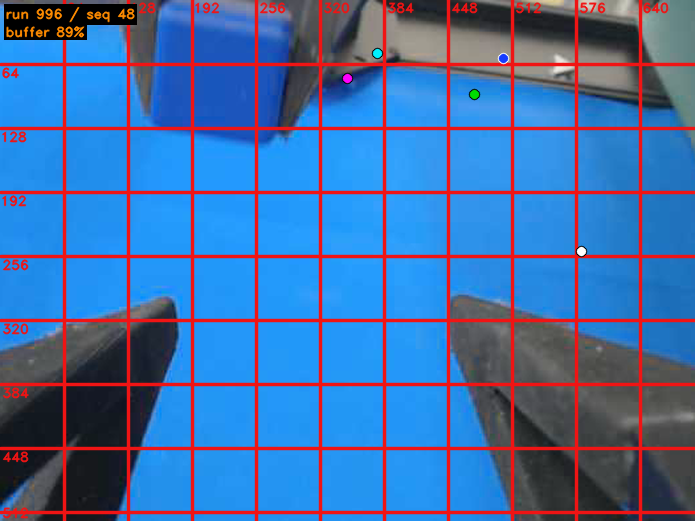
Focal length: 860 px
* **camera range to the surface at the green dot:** 76.2 centimetres
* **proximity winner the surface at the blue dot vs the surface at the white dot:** The surface at the white dot
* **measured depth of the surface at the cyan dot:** 75.4 centimetres
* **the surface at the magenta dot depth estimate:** 73.0 centimetres
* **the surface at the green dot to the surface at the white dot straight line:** 20.8 centimetres
